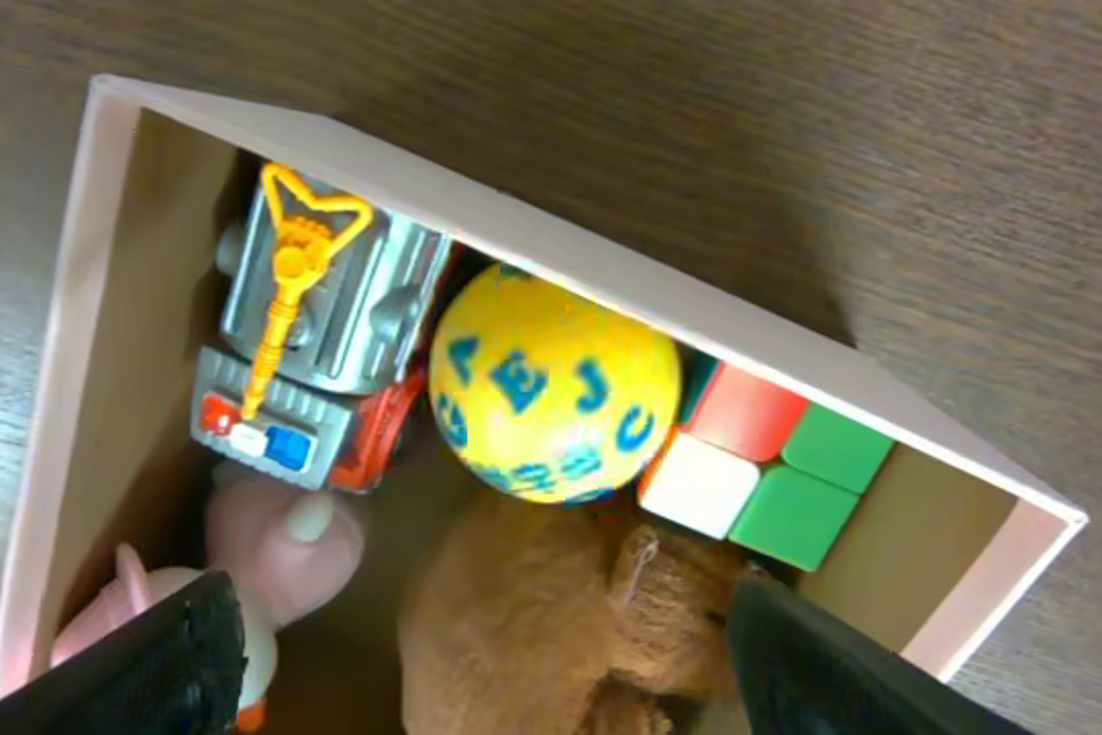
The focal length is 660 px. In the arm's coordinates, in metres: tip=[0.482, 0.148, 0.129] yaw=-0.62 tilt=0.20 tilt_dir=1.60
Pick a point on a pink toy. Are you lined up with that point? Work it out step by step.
Pink toy: at (266, 562)
Where the gripper would land: (527, 443)
Offset right in the picture ≈ -0.079 m
Offset up in the picture ≈ -0.051 m
Picture right, in the arm's axes = (cos(yaw), sin(yaw)) = (cos(-0.62), sin(-0.62)) = (0.814, -0.581)
Picture up, in the arm's axes = (-sin(yaw), cos(yaw)) = (0.581, 0.814)
Move = offset right × picture right + offset up × picture up = -0.079 × (0.814, -0.581) + (-0.051) × (0.581, 0.814) = (-0.094, 0.004) m
New position = tip + move = (0.482, 0.148) + (-0.094, 0.004) = (0.388, 0.152) m
Distance to move = √((-0.094)² + 0.004²) = 0.094 m
Lined up (within 0.02 m)? 0.094 ≥ 0.02, so no
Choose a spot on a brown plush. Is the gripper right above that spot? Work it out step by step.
Brown plush: at (541, 615)
Where the gripper would land: (527, 443)
Offset right in the picture ≈ 0.004 m
Offset up in the picture ≈ -0.050 m
Picture right, in the arm's axes = (cos(yaw), sin(yaw)) = (cos(-0.62), sin(-0.62)) = (0.814, -0.581)
Picture up, in the arm's axes = (-sin(yaw), cos(yaw)) = (0.581, 0.814)
Move = offset right × picture right + offset up × picture up = 0.004 × (0.814, -0.581) + (-0.050) × (0.581, 0.814) = (-0.026, -0.043) m
New position = tip + move = (0.482, 0.148) + (-0.026, -0.043) = (0.456, 0.105) m
Distance to move = √((-0.026)² + (-0.043)²) = 0.050 m
Lined up (within 0.02 m)? 0.050 ≥ 0.02, so no
